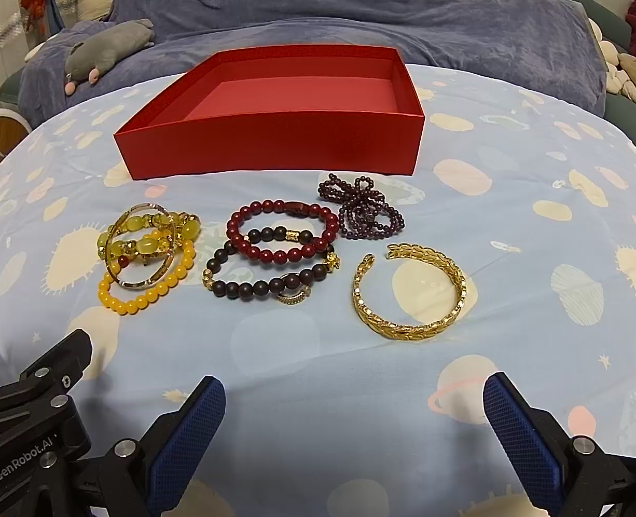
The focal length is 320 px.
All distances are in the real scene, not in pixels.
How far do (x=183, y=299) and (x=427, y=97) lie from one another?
0.35 m

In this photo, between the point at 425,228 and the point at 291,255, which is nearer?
the point at 291,255

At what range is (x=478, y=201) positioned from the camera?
0.21 m

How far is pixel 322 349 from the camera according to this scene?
14.4 centimetres

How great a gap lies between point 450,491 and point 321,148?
21.5 centimetres

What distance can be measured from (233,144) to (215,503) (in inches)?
8.61

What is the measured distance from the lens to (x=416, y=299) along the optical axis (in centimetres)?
15.9

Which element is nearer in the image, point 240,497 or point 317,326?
point 240,497

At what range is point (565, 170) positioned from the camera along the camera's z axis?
249 mm

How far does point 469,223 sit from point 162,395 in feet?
0.67

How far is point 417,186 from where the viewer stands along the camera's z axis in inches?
8.69

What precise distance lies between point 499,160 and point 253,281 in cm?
23.6

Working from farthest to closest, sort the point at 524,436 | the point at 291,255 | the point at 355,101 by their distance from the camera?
the point at 355,101
the point at 291,255
the point at 524,436

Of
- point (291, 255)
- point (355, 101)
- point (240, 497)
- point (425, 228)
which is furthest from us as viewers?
point (355, 101)

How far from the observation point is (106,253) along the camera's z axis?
0.595 feet

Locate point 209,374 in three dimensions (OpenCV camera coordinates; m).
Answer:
(-0.052, 0.052, 0.137)

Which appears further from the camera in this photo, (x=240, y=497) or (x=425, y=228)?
(x=425, y=228)

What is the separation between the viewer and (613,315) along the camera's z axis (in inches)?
5.53

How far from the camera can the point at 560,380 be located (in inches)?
4.72

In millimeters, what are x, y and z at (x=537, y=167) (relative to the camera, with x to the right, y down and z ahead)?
(205, -93, 246)

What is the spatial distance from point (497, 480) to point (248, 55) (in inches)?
19.30

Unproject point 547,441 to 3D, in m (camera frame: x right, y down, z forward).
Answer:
(0.059, 0.047, 0.058)

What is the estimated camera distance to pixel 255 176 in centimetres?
23.3
